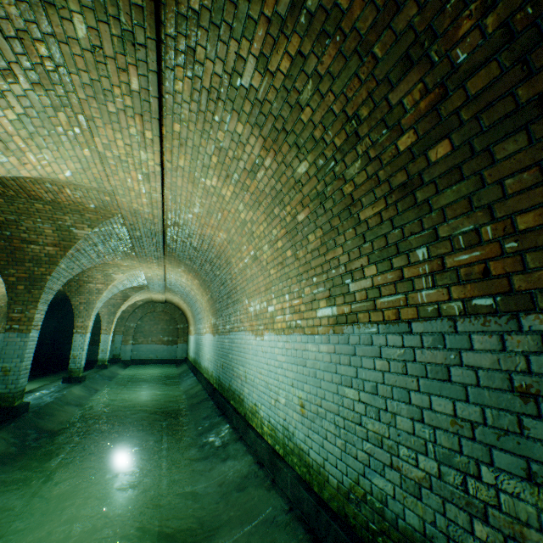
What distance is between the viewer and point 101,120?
3.23 meters

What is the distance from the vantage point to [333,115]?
2176 mm

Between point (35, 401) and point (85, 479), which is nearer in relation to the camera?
point (85, 479)

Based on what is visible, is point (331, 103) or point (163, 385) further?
point (163, 385)

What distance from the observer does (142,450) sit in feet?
17.9

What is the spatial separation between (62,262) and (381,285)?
7437 millimetres

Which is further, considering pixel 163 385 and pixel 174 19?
pixel 163 385

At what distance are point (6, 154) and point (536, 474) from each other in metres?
5.51

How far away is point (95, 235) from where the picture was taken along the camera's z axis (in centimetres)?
655

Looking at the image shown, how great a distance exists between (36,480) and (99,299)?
8.09m

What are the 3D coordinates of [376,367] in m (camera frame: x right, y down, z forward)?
(0.82, 0.76, 2.13)

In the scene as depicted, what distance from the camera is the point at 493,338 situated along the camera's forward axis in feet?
4.52

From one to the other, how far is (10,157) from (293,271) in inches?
154

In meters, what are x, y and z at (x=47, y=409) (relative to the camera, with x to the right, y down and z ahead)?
(-5.72, 3.52, 6.93)

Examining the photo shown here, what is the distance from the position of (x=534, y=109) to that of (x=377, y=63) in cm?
95

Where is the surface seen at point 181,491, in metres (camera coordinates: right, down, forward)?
(-1.26, 3.07, 3.79)

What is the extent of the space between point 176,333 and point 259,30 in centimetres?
2181

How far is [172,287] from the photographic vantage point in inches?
561

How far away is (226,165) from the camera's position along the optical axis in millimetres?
3695

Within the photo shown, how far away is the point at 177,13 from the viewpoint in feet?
7.30

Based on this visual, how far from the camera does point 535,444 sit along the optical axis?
1197 mm

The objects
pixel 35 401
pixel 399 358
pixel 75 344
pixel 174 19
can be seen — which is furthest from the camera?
pixel 75 344

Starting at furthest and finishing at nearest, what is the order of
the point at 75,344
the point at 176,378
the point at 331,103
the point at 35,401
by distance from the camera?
the point at 176,378
the point at 75,344
the point at 35,401
the point at 331,103
